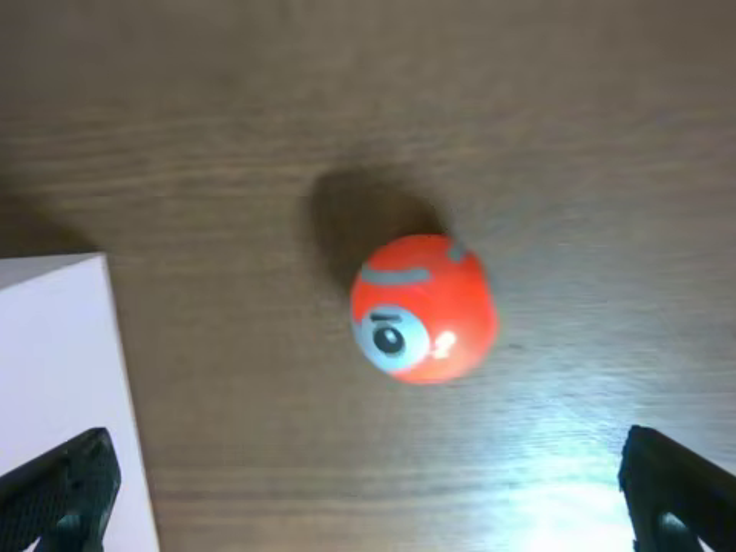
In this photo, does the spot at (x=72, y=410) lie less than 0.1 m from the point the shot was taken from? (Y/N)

N

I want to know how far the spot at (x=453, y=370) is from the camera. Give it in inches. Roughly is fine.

8

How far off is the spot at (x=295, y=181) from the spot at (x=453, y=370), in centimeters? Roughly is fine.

11

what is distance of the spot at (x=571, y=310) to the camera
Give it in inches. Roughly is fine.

10

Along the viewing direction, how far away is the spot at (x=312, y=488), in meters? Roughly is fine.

0.26

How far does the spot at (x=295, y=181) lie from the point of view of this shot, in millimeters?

230

